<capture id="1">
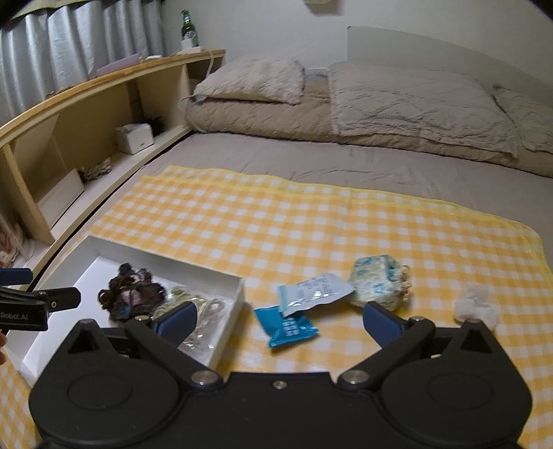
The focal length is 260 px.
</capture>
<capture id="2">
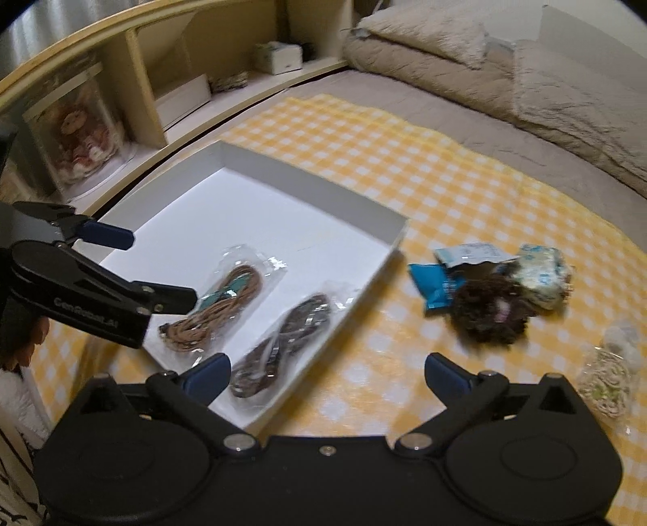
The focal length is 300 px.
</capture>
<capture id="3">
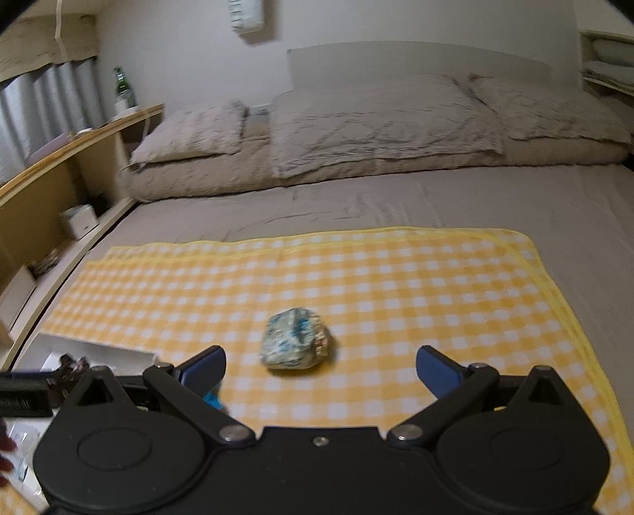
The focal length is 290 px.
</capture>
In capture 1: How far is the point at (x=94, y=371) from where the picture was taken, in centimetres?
4.7 cm

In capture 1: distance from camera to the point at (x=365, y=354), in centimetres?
27.7 cm

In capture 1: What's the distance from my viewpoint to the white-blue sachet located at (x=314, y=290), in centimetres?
32.5 cm

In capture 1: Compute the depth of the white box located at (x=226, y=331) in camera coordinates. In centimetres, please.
28.4 cm

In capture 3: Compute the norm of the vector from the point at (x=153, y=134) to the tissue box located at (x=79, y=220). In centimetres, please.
37.8 cm

